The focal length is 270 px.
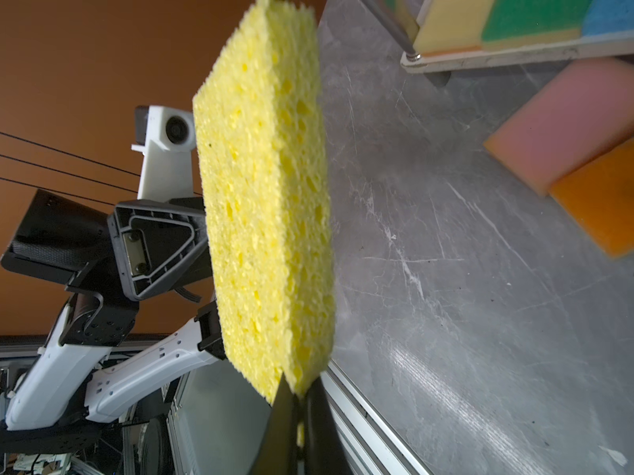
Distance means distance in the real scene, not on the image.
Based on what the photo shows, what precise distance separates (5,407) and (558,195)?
64.8 centimetres

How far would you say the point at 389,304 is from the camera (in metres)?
0.362

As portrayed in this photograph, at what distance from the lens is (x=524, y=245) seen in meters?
0.273

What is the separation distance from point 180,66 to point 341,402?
66.0 cm

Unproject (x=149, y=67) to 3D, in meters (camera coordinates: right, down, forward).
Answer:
(-0.337, -0.320, 0.506)

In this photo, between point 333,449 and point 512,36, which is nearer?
point 333,449

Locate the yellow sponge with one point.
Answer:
(265, 206)

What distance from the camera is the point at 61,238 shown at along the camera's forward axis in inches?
8.43

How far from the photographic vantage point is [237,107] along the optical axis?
7.9cm

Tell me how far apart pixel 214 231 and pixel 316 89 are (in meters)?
0.078

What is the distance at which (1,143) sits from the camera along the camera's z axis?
42.1cm

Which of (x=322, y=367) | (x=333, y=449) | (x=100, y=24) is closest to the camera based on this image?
(x=333, y=449)

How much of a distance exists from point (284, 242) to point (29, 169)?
65.4 centimetres

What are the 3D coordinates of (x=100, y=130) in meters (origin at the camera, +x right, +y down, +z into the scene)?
(-0.429, -0.198, 0.494)

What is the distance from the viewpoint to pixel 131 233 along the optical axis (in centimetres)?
17.7

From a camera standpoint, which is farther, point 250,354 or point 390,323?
point 390,323

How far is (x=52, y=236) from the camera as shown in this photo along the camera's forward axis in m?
0.210

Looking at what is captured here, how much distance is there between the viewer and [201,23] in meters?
0.532
